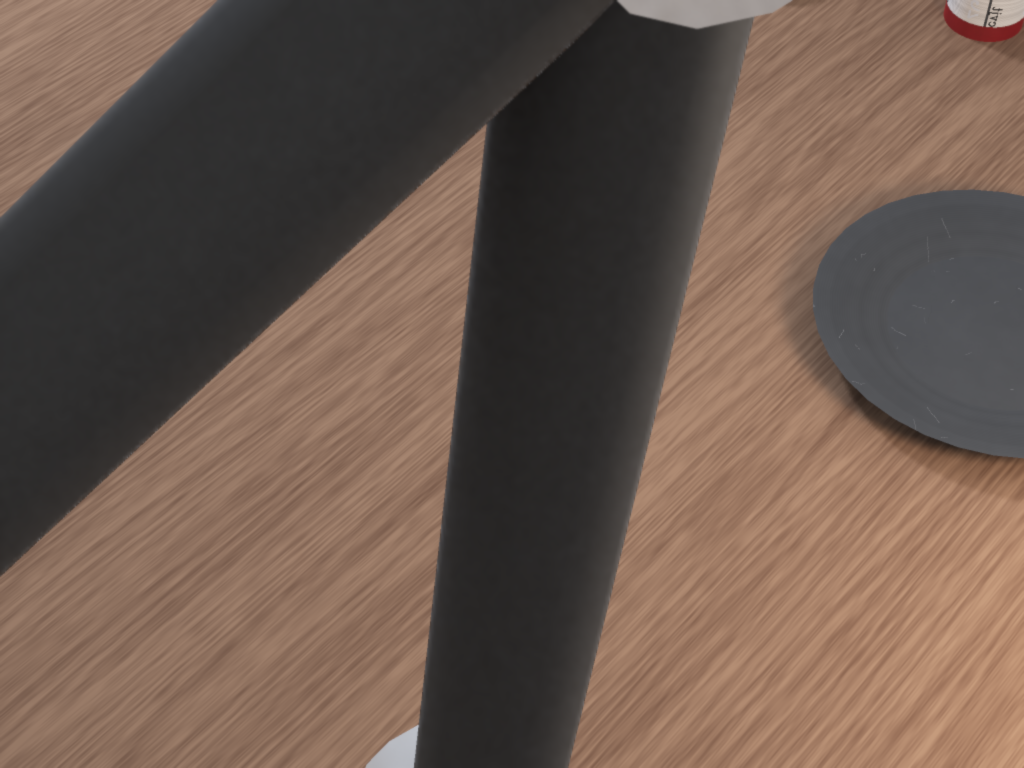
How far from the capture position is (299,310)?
1152 mm

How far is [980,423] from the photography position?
3.494 ft

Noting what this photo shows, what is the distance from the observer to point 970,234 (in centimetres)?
118.4

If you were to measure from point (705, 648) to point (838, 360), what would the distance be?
237 millimetres

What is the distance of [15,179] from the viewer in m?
1.246

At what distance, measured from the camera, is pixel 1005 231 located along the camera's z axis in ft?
3.885

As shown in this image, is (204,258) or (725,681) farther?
(725,681)

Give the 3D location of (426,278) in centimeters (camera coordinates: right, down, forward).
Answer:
(-6.2, -7.6, 117.2)

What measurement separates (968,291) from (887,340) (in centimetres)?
8.1

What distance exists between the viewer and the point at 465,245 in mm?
1195

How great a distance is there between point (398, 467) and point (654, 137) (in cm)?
68.9

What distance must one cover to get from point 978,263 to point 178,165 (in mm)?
921

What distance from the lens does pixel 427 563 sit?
1.008 m

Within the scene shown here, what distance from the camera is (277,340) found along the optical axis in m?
1.133

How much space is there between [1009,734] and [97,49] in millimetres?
898

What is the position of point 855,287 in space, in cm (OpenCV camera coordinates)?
(24.3, -6.8, 114.6)

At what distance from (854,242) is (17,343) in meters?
0.890

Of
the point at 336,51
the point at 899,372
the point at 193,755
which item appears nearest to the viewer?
the point at 336,51

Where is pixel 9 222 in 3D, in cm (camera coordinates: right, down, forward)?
(-11.4, -3.7, 36.8)

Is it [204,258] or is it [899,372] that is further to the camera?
[899,372]

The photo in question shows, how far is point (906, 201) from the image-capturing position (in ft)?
3.914

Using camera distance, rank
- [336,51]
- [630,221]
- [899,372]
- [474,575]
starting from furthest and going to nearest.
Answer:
[899,372] → [474,575] → [630,221] → [336,51]
